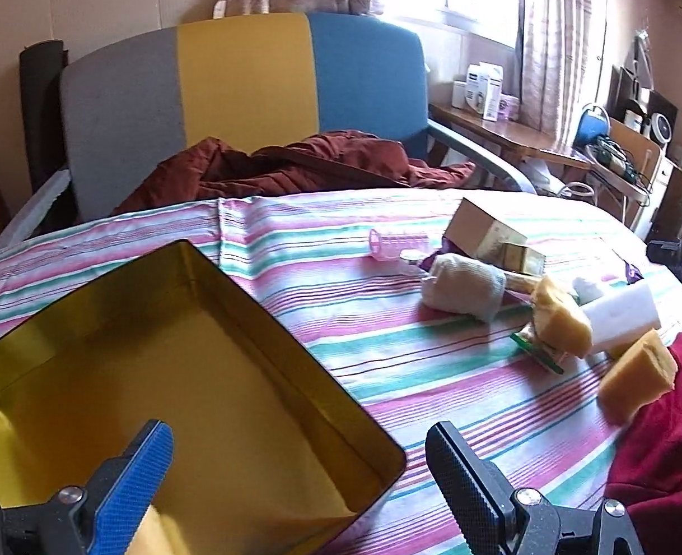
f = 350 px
Depth check: which is nearer the camera, the surface at (477, 112) or the surface at (101, 352)?
the surface at (101, 352)
Hey, which is nearer the camera, the surface at (385, 172) or the surface at (416, 542)?
the surface at (416, 542)
If I drew a straight line from the surface at (416, 542) to the surface at (385, 172), how long would it be?
~58.9 cm
Range to the surface at (115, 406)?
~20.9 cm
So how far away from us is the surface at (524, 152) in this picture?
~93.3 cm
